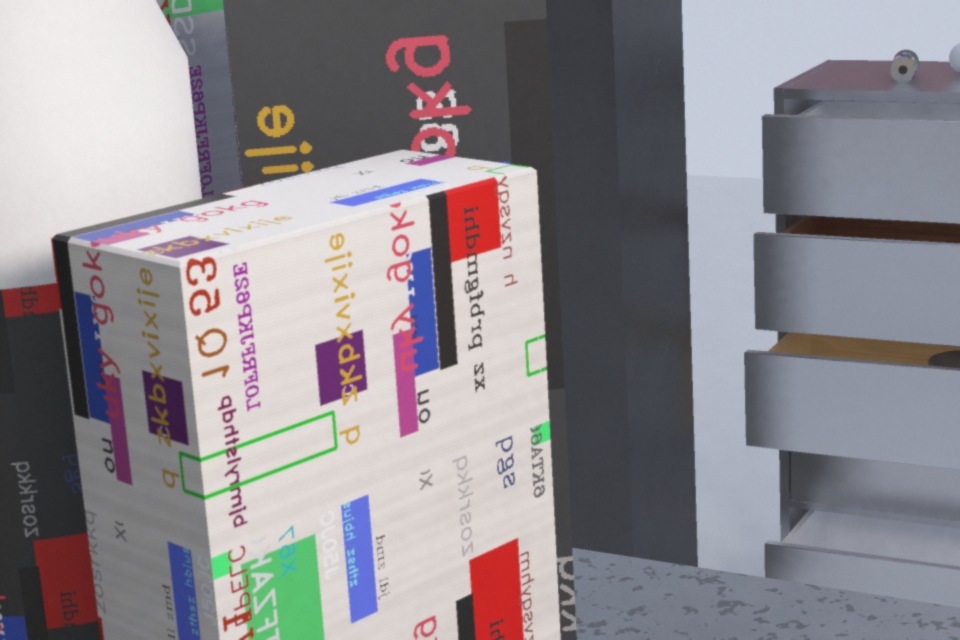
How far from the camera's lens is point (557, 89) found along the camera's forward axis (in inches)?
80.13

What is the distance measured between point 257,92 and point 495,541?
0.113 meters

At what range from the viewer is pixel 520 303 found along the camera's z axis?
0.372 meters

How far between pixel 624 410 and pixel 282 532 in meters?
1.781

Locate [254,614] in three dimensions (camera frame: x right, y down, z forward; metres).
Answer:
(-0.040, 0.053, 0.334)

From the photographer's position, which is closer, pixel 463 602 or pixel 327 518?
pixel 327 518

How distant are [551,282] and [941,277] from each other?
72.35 inches

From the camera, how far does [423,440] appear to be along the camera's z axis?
0.358 m

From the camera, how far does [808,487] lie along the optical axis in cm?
249.3

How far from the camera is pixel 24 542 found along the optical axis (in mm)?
371

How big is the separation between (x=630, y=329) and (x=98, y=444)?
5.789 feet

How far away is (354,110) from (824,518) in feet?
7.503

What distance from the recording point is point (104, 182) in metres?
0.360

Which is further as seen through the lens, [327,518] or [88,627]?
[88,627]

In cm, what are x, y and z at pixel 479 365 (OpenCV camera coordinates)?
(0.0, 0.9, 36.6)

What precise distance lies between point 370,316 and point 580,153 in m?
1.714

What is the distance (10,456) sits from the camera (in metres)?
0.366

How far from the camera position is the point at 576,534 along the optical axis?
7.158 feet

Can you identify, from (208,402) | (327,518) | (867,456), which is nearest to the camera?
(208,402)

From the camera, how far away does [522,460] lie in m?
0.380

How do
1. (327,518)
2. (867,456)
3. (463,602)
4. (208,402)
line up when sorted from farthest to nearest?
(867,456)
(463,602)
(327,518)
(208,402)

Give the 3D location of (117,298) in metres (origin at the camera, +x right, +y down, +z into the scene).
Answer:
(-0.063, -0.004, 0.326)
